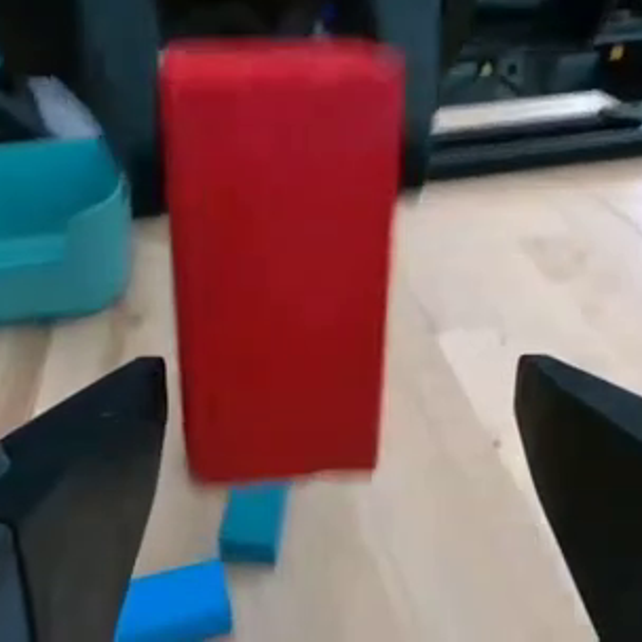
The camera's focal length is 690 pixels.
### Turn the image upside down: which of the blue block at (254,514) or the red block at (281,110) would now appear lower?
The red block.

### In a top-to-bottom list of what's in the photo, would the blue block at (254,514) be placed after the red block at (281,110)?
Yes.

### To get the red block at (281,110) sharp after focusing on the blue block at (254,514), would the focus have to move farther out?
No.

